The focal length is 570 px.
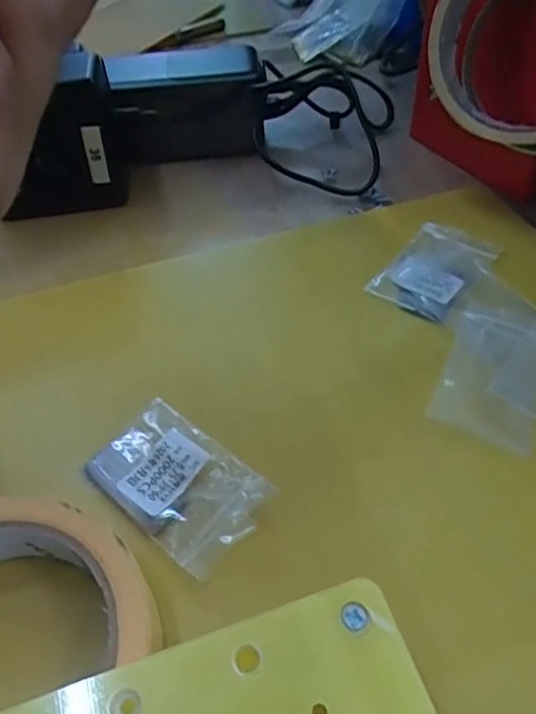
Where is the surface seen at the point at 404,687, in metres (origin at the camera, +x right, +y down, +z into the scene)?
(0.026, 0.064, 0.109)

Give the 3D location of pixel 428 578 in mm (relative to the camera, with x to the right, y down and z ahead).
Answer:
(50, 70, 179)

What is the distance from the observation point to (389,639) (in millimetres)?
114

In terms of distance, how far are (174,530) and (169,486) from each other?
0.055ft

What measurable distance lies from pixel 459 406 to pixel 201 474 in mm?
100

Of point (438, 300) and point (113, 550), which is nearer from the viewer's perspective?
point (113, 550)

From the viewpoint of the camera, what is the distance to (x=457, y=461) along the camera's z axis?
0.204 meters

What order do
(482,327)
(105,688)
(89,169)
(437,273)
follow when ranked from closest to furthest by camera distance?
(105,688)
(482,327)
(437,273)
(89,169)

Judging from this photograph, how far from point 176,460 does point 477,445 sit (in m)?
0.110

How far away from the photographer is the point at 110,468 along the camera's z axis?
8.09 inches

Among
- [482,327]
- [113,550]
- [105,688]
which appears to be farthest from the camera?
[482,327]

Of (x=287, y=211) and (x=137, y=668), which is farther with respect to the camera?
(x=287, y=211)

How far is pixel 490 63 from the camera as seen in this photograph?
297 millimetres

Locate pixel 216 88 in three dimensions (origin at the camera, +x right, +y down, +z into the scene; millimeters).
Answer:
(-31, -159, 336)

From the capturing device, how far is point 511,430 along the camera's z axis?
0.691ft

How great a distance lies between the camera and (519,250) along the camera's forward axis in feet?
0.926

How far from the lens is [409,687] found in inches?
4.31

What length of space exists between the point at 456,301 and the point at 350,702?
0.188m

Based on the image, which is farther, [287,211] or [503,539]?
[287,211]

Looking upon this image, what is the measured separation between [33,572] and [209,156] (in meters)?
0.279

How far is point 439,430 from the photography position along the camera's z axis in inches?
8.31

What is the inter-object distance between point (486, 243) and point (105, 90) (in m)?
0.233

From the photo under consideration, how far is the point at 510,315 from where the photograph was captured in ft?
0.800
